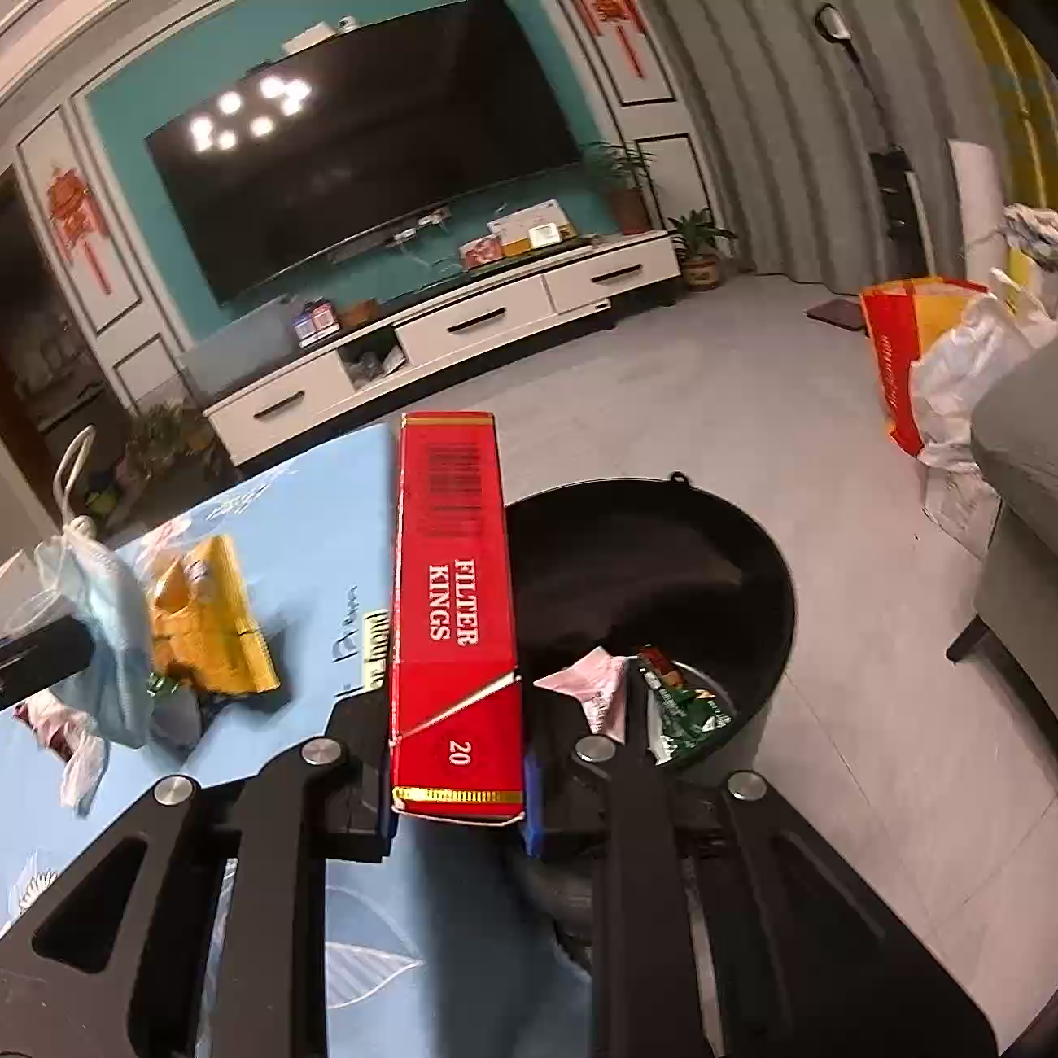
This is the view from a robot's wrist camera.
After the wrist spins the camera 360 degrees about its viewing axis, where does the yellow wrapper appear, right or left?
1. right
2. left
-> 2.
With the gripper at the image centre, which of its sides is less likely to bump the round black trash bin located at (729, 570), right or left?
1. right
2. left
-> 2.
